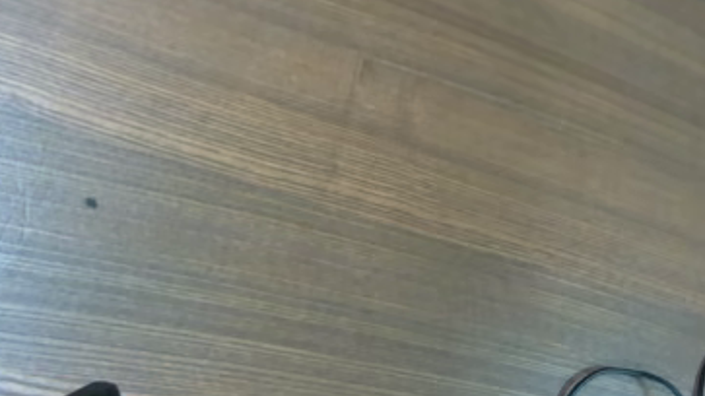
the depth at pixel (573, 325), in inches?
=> 15.4
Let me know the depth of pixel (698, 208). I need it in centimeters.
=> 45.1
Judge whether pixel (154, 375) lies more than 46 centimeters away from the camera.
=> No
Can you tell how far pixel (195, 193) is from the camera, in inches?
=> 13.7
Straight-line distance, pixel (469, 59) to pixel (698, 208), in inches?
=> 8.4
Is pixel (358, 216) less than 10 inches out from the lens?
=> No
